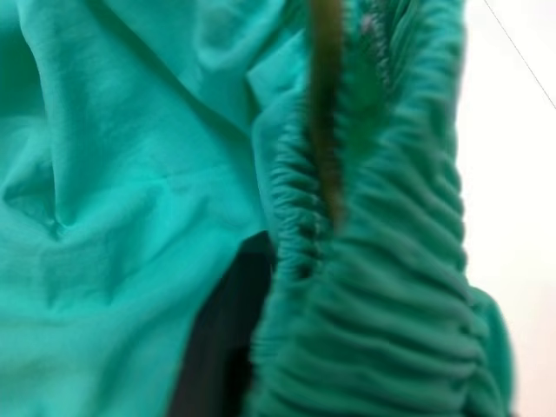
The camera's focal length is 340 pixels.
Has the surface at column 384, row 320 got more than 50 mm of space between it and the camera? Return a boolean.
True
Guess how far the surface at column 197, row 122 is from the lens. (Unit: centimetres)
10.2 cm.
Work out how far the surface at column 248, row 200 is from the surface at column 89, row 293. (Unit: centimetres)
4.9 cm.
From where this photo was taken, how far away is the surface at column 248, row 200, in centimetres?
9.9 cm.
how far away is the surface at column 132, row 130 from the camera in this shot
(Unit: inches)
4.0 in.
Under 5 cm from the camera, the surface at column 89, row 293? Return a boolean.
False
